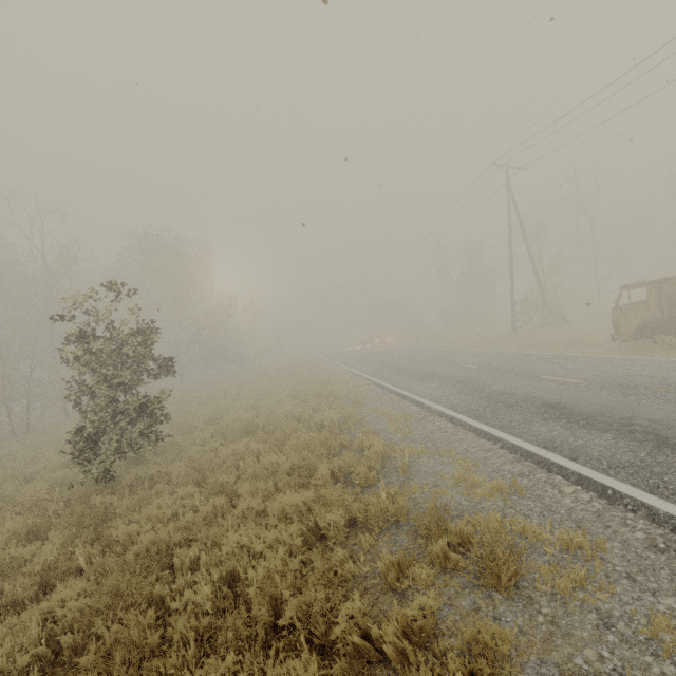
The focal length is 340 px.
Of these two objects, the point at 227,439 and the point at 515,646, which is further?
the point at 227,439

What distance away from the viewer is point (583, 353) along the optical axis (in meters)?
13.6

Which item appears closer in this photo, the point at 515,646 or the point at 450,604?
the point at 515,646

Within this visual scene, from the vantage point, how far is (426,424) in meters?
9.01

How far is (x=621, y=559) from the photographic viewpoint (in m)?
3.55

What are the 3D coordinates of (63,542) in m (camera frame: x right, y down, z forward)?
(-4.83, 3.60, 5.95)

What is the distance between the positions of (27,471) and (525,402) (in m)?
15.4

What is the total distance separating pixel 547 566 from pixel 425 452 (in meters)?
3.61

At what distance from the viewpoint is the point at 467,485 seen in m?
5.55

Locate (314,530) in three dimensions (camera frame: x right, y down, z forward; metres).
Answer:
(-0.36, 2.93, 5.14)

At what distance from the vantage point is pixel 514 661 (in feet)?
9.05

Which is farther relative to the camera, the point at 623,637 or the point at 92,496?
the point at 92,496

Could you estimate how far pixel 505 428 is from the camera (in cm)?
724

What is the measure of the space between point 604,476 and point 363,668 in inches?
161

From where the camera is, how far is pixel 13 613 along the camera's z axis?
4.74m

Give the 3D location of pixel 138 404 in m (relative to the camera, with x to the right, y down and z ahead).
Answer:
(-4.70, 1.56, 7.98)

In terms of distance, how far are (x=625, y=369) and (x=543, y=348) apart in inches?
298

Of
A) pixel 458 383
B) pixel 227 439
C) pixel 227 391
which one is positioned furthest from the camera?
pixel 227 391

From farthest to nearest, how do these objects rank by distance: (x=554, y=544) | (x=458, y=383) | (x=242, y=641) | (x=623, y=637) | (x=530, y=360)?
(x=530, y=360)
(x=458, y=383)
(x=554, y=544)
(x=242, y=641)
(x=623, y=637)

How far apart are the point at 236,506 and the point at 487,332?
2753 cm

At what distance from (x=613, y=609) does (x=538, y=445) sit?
11.1 feet

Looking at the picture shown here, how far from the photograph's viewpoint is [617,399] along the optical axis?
24.2 ft
